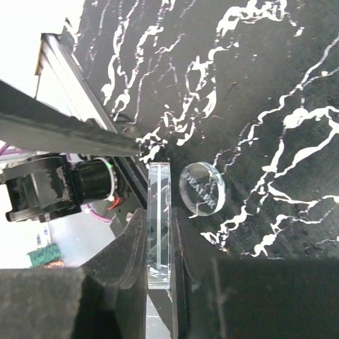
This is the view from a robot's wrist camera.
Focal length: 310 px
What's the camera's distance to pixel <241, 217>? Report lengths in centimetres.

about 29.9 cm

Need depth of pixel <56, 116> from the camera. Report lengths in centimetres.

about 13.4 cm

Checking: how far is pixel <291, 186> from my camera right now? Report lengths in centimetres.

about 25.4 cm

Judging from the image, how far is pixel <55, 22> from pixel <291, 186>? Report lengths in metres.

about 0.491 m

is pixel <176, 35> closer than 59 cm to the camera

yes

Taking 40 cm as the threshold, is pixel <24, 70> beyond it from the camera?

yes

